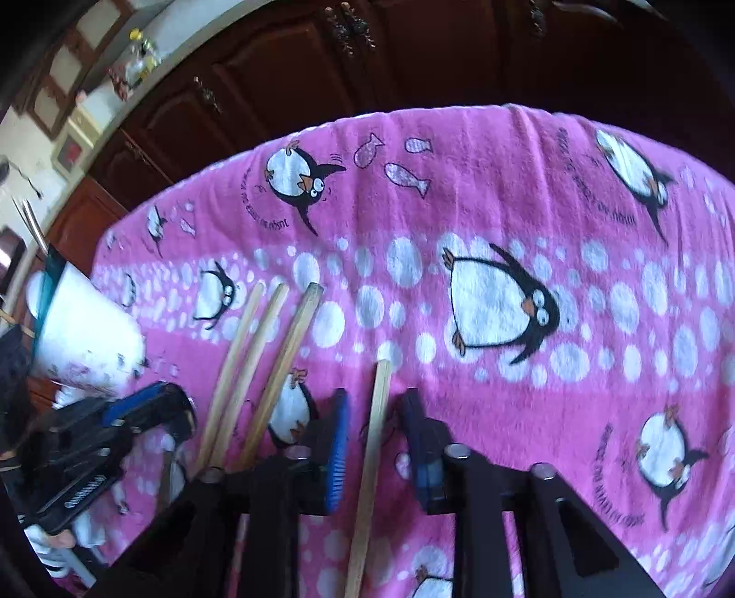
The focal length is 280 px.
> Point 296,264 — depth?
About 0.16 meters
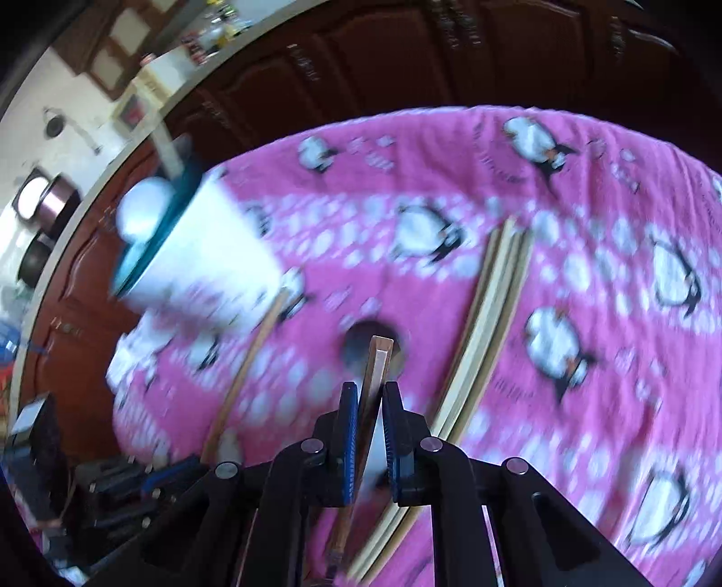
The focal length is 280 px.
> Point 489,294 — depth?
About 0.15 meters
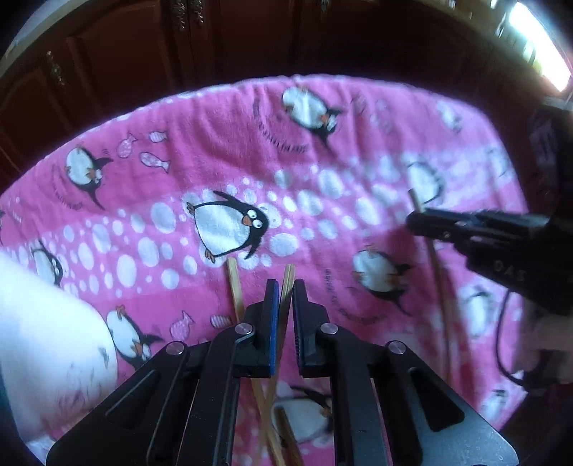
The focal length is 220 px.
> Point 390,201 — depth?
About 0.17 meters
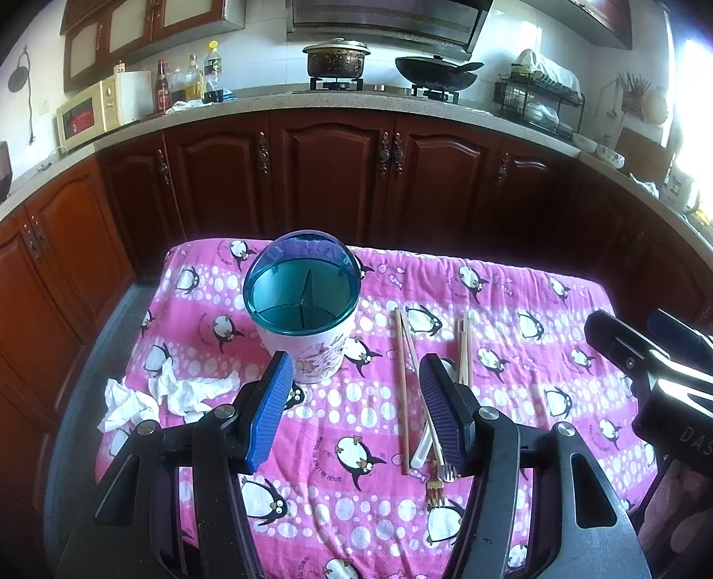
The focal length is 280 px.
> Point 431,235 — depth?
About 1.05 meters
